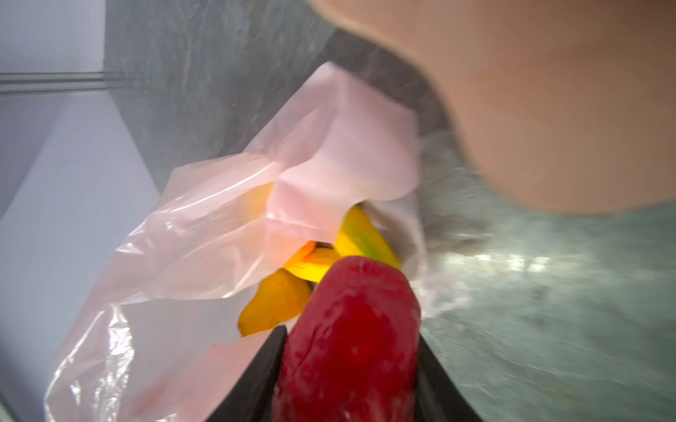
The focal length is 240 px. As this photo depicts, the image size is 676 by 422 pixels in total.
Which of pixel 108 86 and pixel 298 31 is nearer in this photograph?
pixel 298 31

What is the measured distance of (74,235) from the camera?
54.7 centimetres

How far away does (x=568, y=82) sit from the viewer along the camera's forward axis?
6.9 centimetres

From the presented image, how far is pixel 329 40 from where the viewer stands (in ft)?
0.528

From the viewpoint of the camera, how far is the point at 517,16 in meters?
0.077

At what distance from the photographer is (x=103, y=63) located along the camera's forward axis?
0.521 meters

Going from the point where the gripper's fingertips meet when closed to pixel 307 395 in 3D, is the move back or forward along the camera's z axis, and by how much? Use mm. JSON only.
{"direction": "back", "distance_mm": 35}

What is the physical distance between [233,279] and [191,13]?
0.890ft

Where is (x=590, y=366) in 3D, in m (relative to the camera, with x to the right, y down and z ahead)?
(0.139, 0.085, 0.132)

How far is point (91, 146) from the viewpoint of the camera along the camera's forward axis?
1.925ft

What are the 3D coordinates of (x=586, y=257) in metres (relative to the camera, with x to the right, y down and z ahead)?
(0.120, 0.025, 0.116)

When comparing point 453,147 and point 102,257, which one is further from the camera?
point 102,257

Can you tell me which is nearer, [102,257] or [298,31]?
[298,31]

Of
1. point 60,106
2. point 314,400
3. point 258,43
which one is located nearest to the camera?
point 314,400

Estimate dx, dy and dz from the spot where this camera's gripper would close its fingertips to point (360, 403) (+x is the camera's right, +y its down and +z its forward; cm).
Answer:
(0.6, -0.4, -3.6)

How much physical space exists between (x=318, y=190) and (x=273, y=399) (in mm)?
92

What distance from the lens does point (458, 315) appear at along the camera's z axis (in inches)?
6.83

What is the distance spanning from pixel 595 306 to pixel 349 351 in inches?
5.57

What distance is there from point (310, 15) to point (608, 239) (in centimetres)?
20.6

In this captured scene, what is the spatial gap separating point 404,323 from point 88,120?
33.83 inches

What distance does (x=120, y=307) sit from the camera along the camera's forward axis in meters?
0.136

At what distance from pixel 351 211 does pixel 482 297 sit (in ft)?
0.334

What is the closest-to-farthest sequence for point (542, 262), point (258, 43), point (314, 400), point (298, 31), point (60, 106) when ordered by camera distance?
point (314, 400) < point (542, 262) < point (298, 31) < point (258, 43) < point (60, 106)

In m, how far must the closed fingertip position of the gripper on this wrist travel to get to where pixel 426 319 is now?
0.129

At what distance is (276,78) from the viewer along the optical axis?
0.672 feet

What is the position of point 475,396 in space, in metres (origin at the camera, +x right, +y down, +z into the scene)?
(0.108, 0.146, 0.192)

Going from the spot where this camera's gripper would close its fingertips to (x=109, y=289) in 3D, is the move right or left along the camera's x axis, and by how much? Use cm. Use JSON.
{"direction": "left", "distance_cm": 13.1}
